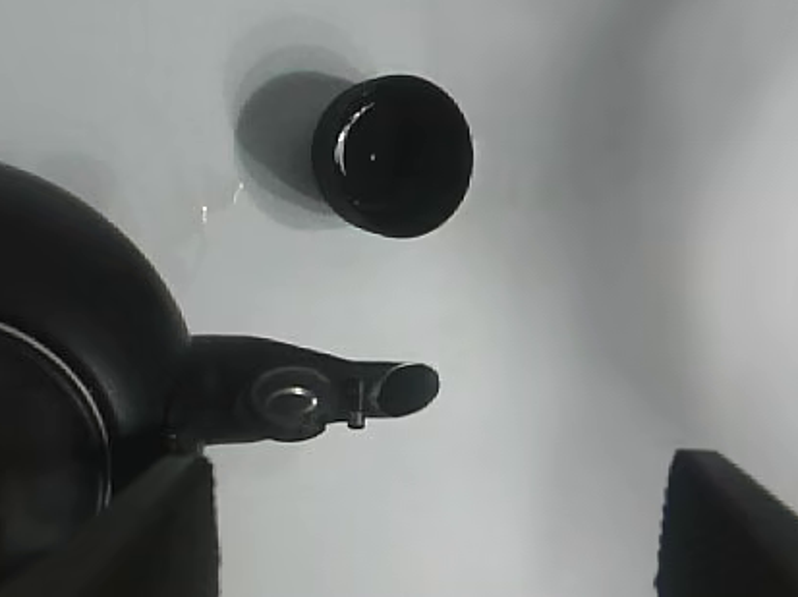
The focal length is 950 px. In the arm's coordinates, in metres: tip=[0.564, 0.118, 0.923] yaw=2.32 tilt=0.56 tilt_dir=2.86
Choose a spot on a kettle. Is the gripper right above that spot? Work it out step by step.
Kettle: at (16, 368)
Where the gripper would land: (254, 410)
Gap right in the picture ≈ -0.037 m
Gap up in the picture ≈ 0.007 m
Picture right, in the arm's axes = (cos(yaw), sin(yaw)) = (cos(2.32), sin(2.32)) = (-0.681, 0.732)
Picture up, in the arm's axes = (-sin(yaw), cos(yaw)) = (-0.732, -0.681)
Move = gap right × picture right + gap up × picture up = -0.037 × (-0.681, 0.732) + 0.007 × (-0.732, -0.681) = (0.020, -0.032) m
Goal = tip + move = (0.564, 0.118) + (0.020, -0.032) = (0.584, 0.086) m
Distance to move = √(0.020² + (-0.032)²) = 0.038 m
Lined up (within 0.02 m)? 0.038 ≥ 0.02, so no
